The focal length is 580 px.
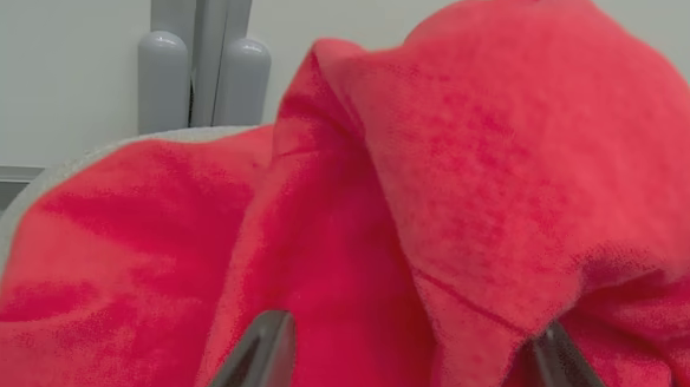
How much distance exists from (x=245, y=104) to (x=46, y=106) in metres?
0.17

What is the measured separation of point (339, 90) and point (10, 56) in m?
0.48

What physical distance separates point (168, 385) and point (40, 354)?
0.97 inches

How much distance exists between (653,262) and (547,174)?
0.80 inches

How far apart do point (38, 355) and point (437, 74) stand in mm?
90

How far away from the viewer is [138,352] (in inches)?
4.46

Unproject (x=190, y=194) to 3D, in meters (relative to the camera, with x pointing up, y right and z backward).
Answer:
(0.000, -0.034, -0.134)

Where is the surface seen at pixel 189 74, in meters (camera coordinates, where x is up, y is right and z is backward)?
(0.101, -0.134, -0.535)

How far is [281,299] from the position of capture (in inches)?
4.49

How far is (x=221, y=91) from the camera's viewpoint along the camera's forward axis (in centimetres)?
55.2

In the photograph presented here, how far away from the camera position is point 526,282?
3.03 inches

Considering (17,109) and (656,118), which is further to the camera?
(17,109)

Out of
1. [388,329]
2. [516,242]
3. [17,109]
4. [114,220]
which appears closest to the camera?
[516,242]

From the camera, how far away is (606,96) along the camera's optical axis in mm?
90

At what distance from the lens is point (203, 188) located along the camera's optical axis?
0.13m

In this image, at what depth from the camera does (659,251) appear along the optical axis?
8.1cm

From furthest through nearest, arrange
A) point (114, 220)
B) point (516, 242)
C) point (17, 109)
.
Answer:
point (17, 109) > point (114, 220) > point (516, 242)

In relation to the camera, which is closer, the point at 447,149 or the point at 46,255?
the point at 447,149

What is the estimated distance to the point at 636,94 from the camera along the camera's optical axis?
91mm

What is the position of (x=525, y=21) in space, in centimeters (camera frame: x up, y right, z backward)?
(2.7, 2.9, -9.4)

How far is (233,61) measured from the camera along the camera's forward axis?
1.749 feet

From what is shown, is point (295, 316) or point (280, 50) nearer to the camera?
point (295, 316)
